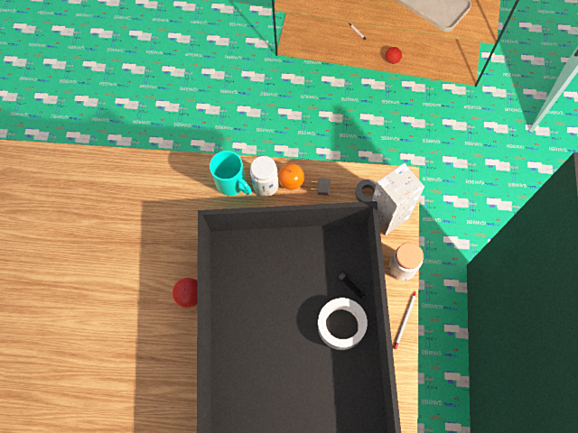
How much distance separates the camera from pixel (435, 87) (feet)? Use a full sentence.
Seen from the camera, pixel (435, 87) lies at a depth of 8.5 feet.
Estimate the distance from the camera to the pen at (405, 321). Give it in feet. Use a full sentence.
Looking through the camera, the pen at (405, 321) is about 4.5 feet away.
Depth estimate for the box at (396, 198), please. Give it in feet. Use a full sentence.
Looking through the camera, the box at (396, 198) is about 4.1 feet away.
